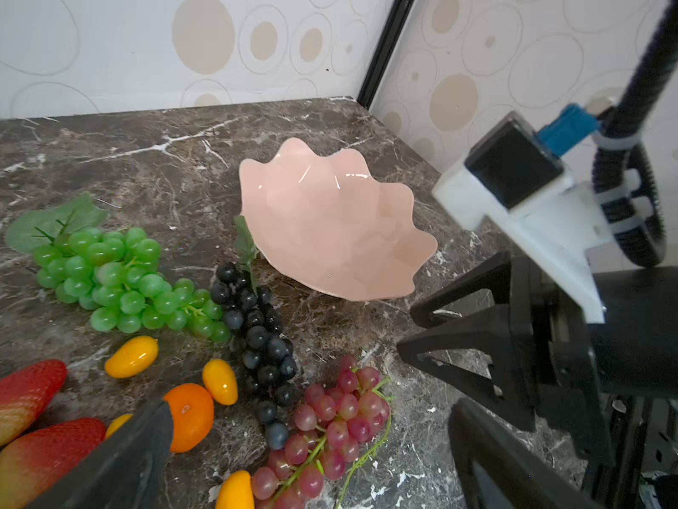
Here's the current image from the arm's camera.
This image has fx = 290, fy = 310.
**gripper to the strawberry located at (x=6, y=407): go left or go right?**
Left.

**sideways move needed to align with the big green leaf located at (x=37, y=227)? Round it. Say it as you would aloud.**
Twenty-four centimetres left.

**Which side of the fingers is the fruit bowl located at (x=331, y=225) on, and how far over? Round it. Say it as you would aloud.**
Four centimetres right.

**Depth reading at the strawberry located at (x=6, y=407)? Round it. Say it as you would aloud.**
Nineteen centimetres.

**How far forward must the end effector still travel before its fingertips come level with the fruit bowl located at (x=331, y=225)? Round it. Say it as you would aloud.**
Thirty-two centimetres.

